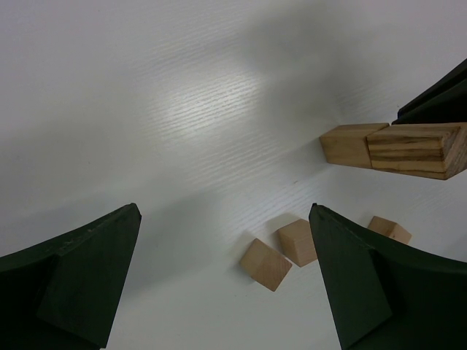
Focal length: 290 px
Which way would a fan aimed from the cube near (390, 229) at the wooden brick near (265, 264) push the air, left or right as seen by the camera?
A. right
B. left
B
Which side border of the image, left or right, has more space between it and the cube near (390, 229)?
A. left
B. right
A
